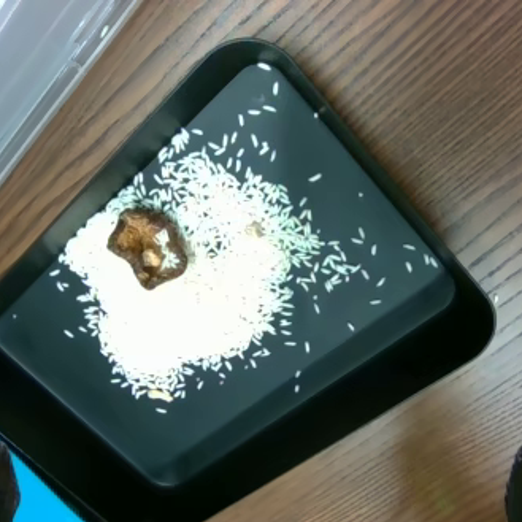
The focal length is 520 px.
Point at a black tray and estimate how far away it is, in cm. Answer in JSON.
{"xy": [156, 494], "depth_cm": 36.1}
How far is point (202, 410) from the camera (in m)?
0.333
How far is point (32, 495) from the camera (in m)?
0.387
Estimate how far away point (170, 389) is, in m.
0.329
